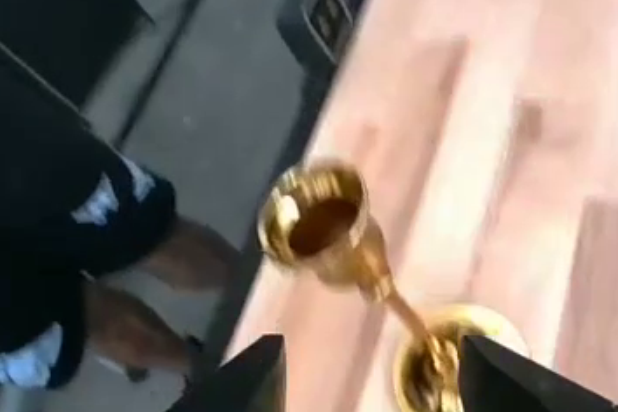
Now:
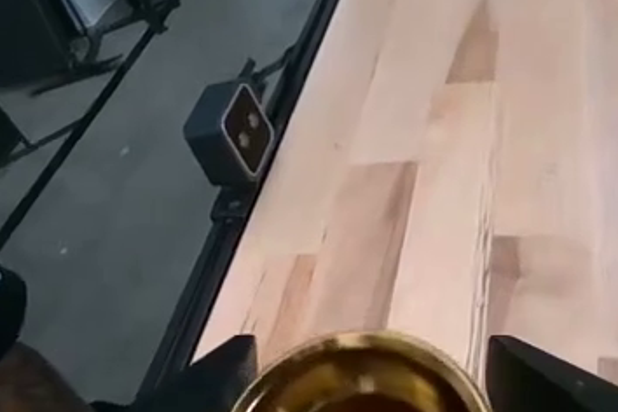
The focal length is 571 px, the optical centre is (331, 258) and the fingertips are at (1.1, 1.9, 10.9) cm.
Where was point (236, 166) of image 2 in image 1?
[319, 50]
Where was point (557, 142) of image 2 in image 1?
[593, 14]
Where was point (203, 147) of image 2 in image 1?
[291, 34]
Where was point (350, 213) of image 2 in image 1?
[408, 89]
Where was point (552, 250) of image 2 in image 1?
[567, 113]
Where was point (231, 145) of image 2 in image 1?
[314, 34]
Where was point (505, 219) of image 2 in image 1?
[534, 85]
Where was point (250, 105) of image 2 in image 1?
out of view
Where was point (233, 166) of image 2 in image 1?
[316, 50]
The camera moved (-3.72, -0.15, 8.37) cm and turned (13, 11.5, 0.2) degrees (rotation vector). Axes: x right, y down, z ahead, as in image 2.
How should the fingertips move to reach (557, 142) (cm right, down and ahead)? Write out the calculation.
Match in image 1: (593, 14)
Lens distortion: small
Without the rotation = (593, 14) rotated by (-13, -11.5, -0.2) degrees = (452, 166)
Parallax in x = 452 − 557 = -105 px
Pixels from centre = 452 − 331 = 121 px
Depth = (focal length × move right − pixels from centre × move ahead) ÷ parallax = (571 × (-3.72) − 121 × 8.37) ÷ (-105) = (-2124.12 − 1012.77) ÷ (-105) = -3136.89 ÷ (-105) = 29.9 cm
Right of the camera = (x − centre x) × depth ÷ focal length = (557 − 331) × 29.9 ÷ 571 = 11.8 cm
Down from the camera = (y − centre y) × depth ÷ focal length = (142 − 258) × 29.9 ÷ 571 = -6.1 cm
Offset = (right, down, depth) − fingertips = (11.8, -6.1, 29.9) − (1.1, 1.9, 10.9) = (10.7, -8.0, 19.0) cm
Between the fingers? no
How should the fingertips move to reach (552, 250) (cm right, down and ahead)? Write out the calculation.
Match in image 1: (567, 113)
Lens distortion: small
Without the rotation = (567, 113) rotated by (-13, -11.5, -0.2) degrees = (436, 250)
Parallax in x = 436 − 552 = -116 px
Pixels from centre = 436 − 331 = 105 px
Depth = (focal length × move right − pixels from centre × move ahead) ÷ parallax = (571 × (-3.72) − 105 × 8.37) ÷ (-116) = (-2124.12 − 878.85) ÷ (-116) = -3002.97 ÷ (-116) = 25.9 cm
Right of the camera = (x − centre x) × depth ÷ focal length = (552 − 331) × 25.9 ÷ 571 = 10.0 cm
Down from the camera = (y − centre y) × depth ÷ focal length = (250 − 258) × 25.9 ÷ 571 = -0.4 cm
Offset = (right, down, depth) − fingertips = (10.0, -0.4, 25.9) − (1.1, 1.9, 10.9) = (8.9, -2.3, 15.0) cm
Between the fingers? no
